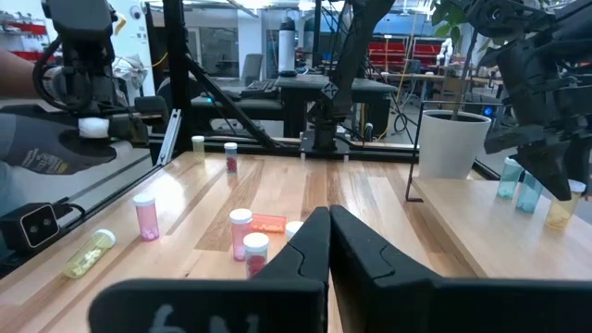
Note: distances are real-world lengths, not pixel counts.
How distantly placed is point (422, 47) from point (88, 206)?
418.7 centimetres

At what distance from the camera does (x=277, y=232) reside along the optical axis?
1.490 feet

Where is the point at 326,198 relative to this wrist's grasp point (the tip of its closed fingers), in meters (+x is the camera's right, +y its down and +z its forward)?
(0.043, 0.041, 0.470)

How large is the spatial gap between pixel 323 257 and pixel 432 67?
4.41 m

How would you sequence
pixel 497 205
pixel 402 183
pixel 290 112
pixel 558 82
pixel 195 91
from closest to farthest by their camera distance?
1. pixel 558 82
2. pixel 497 205
3. pixel 402 183
4. pixel 195 91
5. pixel 290 112

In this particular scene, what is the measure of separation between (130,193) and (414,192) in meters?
0.56

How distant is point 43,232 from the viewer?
394mm

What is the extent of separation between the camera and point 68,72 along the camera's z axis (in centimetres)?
35.9

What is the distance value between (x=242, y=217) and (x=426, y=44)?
419.4 centimetres

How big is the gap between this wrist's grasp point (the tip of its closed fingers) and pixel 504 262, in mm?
317

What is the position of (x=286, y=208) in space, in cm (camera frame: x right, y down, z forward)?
(-2.3, 7.3, 53.4)

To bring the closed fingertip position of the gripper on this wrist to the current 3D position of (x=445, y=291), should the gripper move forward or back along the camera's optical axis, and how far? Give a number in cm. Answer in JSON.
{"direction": "back", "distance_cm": 7.3}

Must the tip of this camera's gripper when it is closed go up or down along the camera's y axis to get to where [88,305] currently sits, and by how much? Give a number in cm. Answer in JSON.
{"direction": "down", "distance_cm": 12.7}

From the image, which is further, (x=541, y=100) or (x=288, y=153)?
(x=288, y=153)

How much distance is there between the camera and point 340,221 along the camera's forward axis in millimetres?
91

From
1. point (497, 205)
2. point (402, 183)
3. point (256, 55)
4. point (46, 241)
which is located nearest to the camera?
point (46, 241)

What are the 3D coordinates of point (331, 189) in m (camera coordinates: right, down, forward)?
(0.067, 0.044, 0.619)

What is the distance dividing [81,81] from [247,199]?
31.1 cm

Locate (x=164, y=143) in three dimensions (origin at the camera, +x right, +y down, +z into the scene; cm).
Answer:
(-35.1, -6.2, 77.8)

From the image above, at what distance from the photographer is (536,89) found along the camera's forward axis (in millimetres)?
370

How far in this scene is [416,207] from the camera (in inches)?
21.73

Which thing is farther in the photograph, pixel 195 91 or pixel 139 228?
pixel 195 91

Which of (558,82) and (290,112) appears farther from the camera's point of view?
(290,112)

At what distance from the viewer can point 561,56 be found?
0.36 metres

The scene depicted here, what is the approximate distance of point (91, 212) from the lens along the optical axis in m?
0.50

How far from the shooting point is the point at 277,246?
0.42 meters

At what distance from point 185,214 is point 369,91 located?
1.11 m
